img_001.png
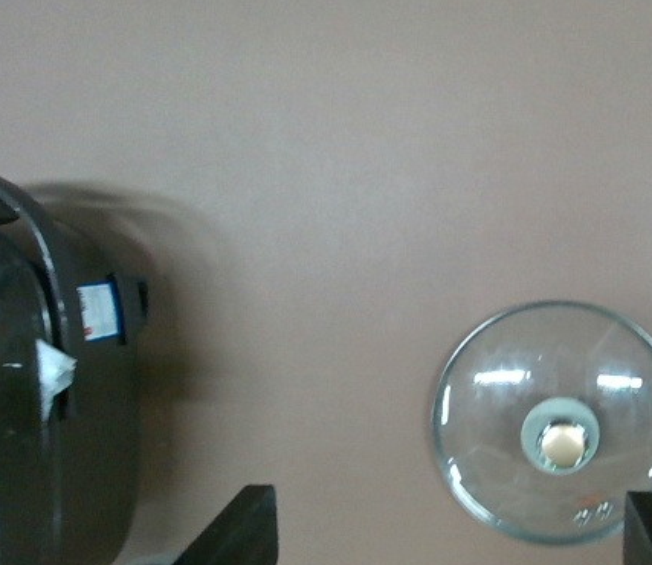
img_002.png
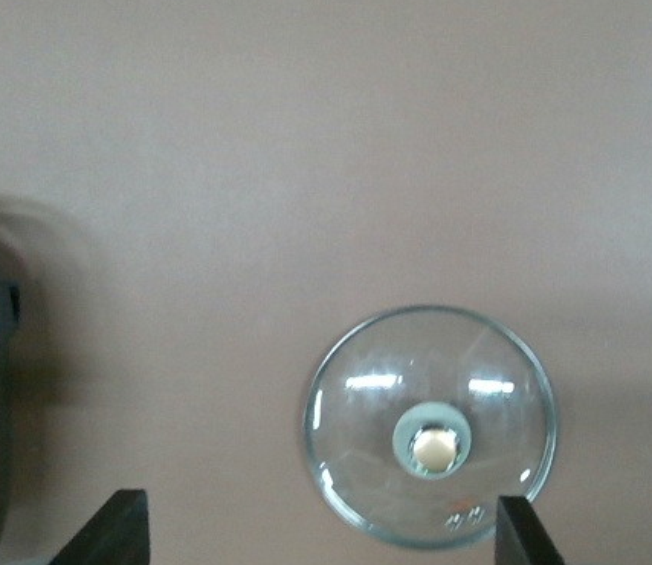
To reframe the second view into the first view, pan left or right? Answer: left
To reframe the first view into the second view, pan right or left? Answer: right
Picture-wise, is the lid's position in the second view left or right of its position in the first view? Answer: left
